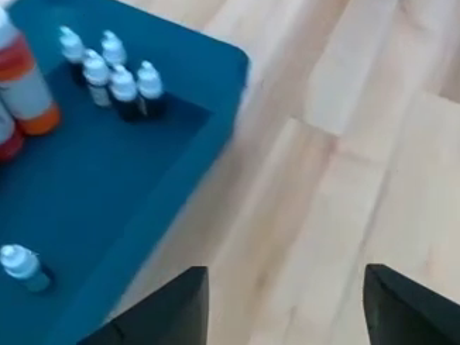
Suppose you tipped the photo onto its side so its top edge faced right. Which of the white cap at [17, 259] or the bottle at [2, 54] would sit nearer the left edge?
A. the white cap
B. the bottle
A. the white cap
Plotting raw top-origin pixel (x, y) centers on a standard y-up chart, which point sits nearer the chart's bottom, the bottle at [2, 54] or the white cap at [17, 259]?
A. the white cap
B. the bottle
B. the bottle
